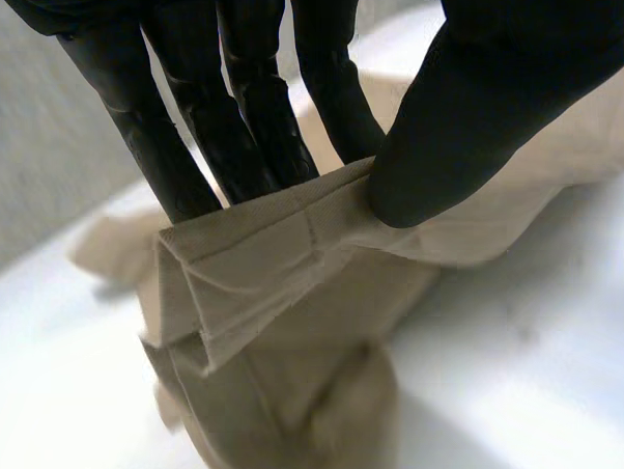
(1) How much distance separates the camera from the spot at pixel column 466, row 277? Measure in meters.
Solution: Around 0.243 m.
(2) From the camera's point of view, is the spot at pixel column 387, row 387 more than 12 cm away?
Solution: Yep
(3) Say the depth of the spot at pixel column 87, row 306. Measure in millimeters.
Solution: I'd say 424 mm.
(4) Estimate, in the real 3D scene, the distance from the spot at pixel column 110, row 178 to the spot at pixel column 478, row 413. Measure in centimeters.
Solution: Roughly 68.6 cm in a straight line.
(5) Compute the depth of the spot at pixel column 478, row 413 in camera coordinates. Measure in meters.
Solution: Estimated at 0.180 m.
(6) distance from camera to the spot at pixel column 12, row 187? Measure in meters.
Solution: About 0.616 m.
